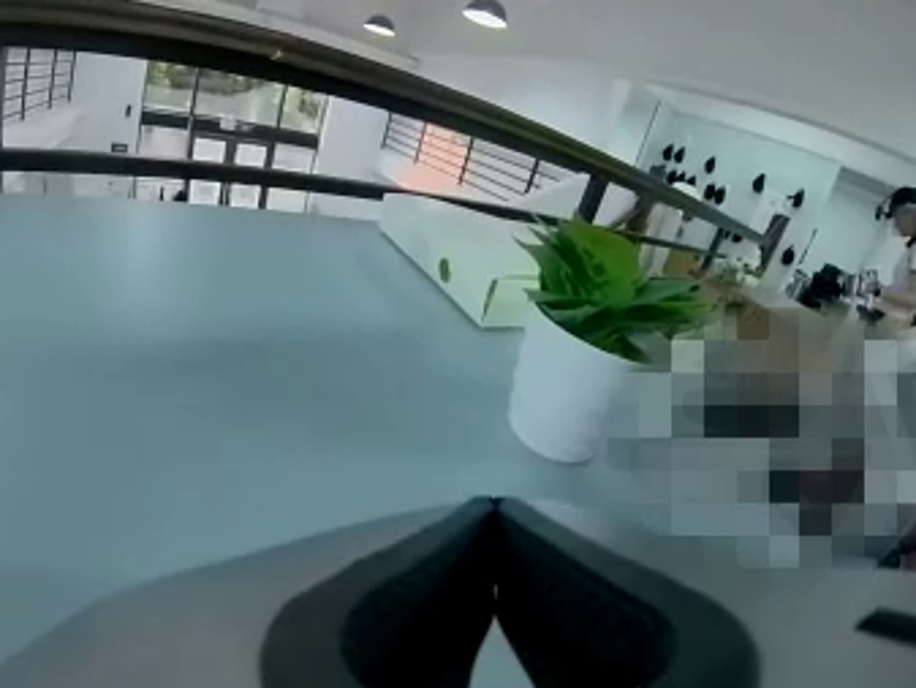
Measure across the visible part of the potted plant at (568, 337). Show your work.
Physical size ≈ 13.6 cm
Opposite edges: (509, 409), (635, 258)
Apparent size = √((635 − 509)² + (409 − 258)²) = 197 px
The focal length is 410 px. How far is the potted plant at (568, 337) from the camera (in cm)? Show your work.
Depth = focal length × physical size / apparent size = 410 × 13.6 / 197 = 28.3 cm
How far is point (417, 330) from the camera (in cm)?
38.7
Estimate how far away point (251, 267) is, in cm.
39.3
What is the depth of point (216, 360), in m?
0.255
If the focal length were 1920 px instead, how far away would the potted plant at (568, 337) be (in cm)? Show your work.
Depth = focal length × physical size / apparent size = 1920 × 13.6 / 197 = 132.5 cm
